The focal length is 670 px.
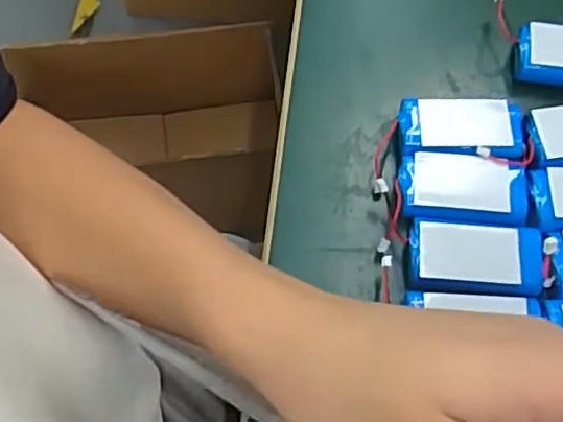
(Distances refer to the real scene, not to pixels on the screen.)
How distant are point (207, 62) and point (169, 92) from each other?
0.357 ft

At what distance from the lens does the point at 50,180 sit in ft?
0.999

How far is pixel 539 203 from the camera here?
0.357m

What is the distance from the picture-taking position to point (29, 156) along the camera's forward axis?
31.4 centimetres

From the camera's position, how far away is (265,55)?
1.030 metres

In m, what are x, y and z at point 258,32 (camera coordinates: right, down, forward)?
(-0.034, -0.264, 1.000)

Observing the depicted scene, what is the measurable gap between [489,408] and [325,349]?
0.173 ft

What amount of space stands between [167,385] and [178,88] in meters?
0.722

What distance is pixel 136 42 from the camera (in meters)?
1.003

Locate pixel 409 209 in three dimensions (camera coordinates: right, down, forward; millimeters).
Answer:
(69, -1, 363)

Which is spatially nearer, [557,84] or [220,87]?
[557,84]

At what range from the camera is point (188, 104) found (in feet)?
3.810

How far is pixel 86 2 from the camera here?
53.54 inches

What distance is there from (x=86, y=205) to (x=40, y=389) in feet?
0.307

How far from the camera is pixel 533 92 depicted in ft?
1.313

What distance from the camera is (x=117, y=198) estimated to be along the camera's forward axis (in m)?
0.298

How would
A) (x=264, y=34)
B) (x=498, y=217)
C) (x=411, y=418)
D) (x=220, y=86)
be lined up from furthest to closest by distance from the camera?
(x=220, y=86)
(x=264, y=34)
(x=498, y=217)
(x=411, y=418)

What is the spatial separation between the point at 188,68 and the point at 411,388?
0.934 m

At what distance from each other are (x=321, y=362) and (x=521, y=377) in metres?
0.059

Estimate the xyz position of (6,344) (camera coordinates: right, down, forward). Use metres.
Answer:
(-0.119, 0.058, 0.295)

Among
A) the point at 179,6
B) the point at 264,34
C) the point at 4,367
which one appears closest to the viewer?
the point at 4,367

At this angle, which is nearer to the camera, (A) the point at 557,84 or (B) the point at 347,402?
(B) the point at 347,402
